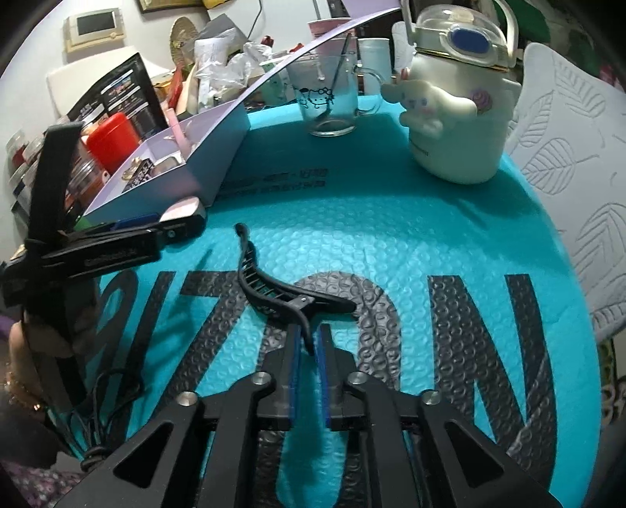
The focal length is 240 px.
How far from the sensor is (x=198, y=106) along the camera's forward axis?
40.4 cm

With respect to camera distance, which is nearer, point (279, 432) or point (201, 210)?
point (279, 432)

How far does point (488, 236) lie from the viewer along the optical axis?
0.146 m

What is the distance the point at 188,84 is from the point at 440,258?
0.577m

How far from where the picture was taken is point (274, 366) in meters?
0.087

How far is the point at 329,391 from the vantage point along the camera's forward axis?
0.073 metres

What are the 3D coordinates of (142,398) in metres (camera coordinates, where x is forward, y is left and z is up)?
(0.128, 0.124, -0.098)

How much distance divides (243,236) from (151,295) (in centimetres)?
10.4

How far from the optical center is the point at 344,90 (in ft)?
0.726

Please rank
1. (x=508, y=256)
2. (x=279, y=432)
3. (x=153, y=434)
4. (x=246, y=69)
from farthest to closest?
(x=246, y=69) > (x=508, y=256) > (x=279, y=432) > (x=153, y=434)

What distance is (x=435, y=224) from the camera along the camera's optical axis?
0.163m

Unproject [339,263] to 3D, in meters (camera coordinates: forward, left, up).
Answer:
(0.161, -0.021, 0.002)

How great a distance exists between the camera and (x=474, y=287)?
0.423 feet

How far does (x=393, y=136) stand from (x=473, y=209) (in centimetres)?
14.5

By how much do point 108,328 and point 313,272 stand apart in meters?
0.212

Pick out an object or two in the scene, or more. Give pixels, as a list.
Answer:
- white cartoon-dog water bottle (458, 117)

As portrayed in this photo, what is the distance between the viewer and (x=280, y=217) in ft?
0.652

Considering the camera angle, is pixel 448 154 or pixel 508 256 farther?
pixel 448 154
